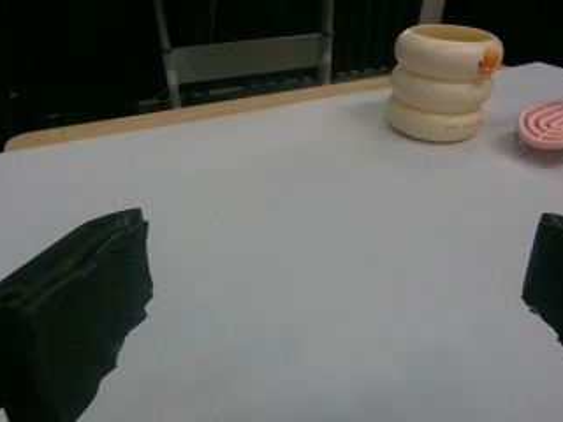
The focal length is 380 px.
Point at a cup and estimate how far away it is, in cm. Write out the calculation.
Pixel: (449, 55)
Endpoints: (391, 76), (492, 89)
Apparent span = √((492 − 391)² + (89 − 76)²) = 102 px
Real span ≈ 9.9 cm
Distance = focal length × real span / apparent span = 380 × 9.9 / 102 = 36.9 cm
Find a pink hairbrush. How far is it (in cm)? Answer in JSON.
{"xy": [560, 130], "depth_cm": 36.0}
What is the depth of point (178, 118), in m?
0.476
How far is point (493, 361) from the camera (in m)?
0.197
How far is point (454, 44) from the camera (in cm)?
34.5
